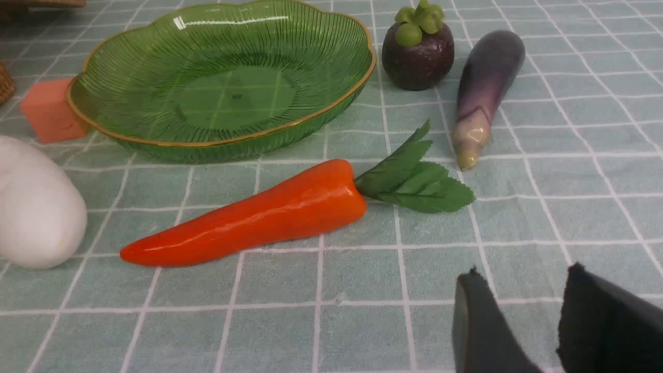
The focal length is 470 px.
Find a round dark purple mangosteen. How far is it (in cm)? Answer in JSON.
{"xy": [416, 51], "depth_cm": 38.9}
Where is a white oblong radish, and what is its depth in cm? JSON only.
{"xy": [37, 207], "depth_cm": 25.7}
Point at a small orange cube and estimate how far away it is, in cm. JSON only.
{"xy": [48, 114], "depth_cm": 37.0}
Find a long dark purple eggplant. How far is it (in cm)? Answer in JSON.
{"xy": [485, 78], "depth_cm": 36.4}
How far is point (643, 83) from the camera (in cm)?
40.9
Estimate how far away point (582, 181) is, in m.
0.32
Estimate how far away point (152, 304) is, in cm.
26.2
